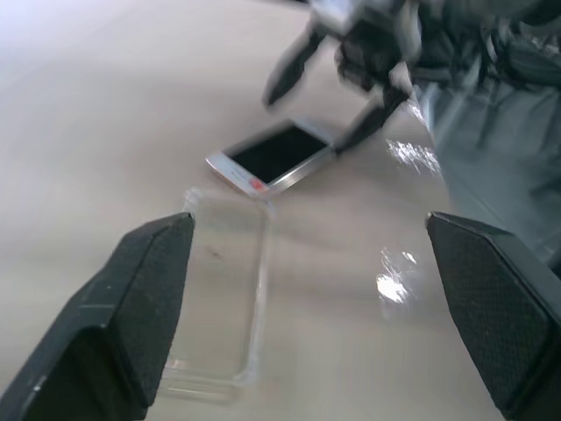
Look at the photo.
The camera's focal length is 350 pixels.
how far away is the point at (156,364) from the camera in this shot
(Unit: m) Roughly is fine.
0.07
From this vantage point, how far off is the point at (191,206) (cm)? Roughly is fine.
23
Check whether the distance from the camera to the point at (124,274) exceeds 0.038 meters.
yep
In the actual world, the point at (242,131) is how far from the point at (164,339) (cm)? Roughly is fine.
24
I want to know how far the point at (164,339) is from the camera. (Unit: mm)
77
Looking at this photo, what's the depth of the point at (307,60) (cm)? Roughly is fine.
30
